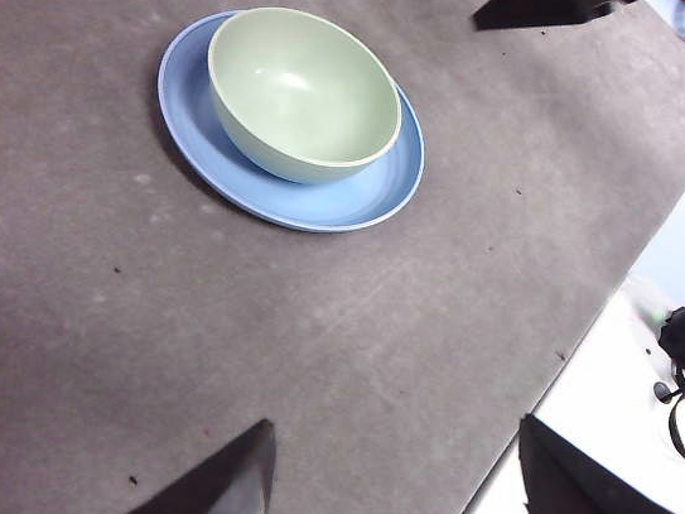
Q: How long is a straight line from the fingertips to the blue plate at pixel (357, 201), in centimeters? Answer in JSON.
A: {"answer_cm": 33.6}
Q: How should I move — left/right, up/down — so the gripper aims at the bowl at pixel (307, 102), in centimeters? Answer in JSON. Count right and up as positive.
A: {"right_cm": -7.5, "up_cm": 5.5}
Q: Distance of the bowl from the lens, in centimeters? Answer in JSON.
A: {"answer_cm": 46.1}
